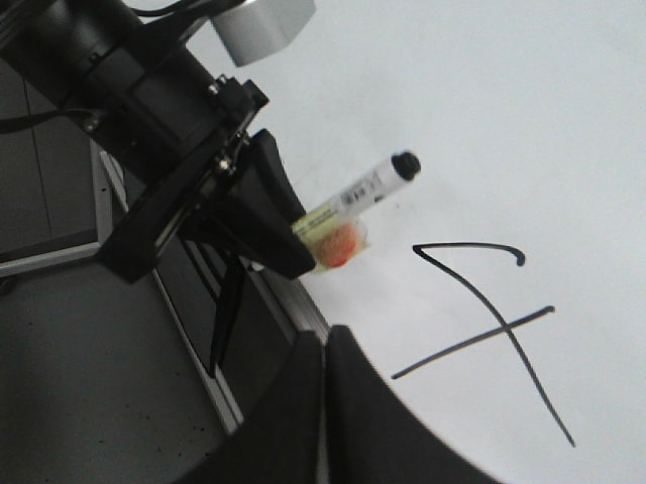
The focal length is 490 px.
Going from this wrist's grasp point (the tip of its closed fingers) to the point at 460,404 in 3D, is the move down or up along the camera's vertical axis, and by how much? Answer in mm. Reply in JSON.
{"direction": "down", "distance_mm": 72}

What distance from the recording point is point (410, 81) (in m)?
0.39

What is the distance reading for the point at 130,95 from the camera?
0.691 feet

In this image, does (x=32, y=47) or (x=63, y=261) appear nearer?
(x=32, y=47)

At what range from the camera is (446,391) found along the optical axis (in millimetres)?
301

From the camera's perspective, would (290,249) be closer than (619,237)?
Yes

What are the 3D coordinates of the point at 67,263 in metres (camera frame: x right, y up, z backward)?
(-0.690, -0.085, -1.321)

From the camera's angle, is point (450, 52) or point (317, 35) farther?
point (317, 35)

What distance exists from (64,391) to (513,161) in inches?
45.67

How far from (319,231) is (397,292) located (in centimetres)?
9.9

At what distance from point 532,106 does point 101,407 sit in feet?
3.66

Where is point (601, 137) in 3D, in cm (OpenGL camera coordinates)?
(17.3, 5.9, -31.5)

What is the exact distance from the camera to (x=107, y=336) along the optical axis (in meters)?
1.21

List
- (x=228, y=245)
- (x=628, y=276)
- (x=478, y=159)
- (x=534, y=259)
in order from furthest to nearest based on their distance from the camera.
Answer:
(x=478, y=159) > (x=534, y=259) > (x=628, y=276) > (x=228, y=245)

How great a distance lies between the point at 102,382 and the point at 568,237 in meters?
1.13

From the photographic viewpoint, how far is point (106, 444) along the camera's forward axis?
42.06 inches

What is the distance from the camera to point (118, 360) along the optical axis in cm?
117.4

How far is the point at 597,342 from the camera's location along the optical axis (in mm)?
279

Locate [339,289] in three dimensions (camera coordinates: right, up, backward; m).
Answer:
(0.009, -0.042, -0.350)

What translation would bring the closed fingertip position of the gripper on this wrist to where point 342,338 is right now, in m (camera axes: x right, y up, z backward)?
(0.003, 0.009, 0.012)

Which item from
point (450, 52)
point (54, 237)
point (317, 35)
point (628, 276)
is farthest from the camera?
point (54, 237)

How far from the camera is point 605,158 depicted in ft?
1.02

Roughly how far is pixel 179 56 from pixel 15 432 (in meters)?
1.19

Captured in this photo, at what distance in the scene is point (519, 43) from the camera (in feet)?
1.18

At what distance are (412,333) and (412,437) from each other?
256mm

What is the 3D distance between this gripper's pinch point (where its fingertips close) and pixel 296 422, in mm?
43

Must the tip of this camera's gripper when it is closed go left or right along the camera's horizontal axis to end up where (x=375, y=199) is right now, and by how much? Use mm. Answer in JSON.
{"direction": "right", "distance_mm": 24}
